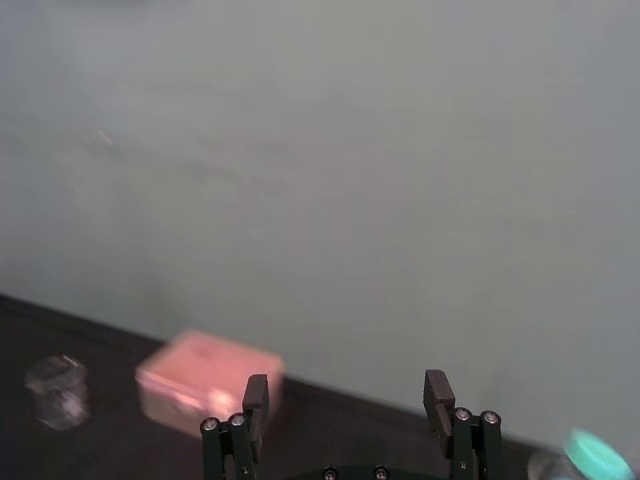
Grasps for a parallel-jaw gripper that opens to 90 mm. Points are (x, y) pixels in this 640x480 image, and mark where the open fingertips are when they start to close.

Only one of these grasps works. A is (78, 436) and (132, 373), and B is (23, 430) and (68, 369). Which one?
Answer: B

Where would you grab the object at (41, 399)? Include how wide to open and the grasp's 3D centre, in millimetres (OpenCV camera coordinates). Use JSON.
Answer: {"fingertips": [[20, 409], [96, 385]], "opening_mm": 61, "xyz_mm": [-257, 147, 380]}

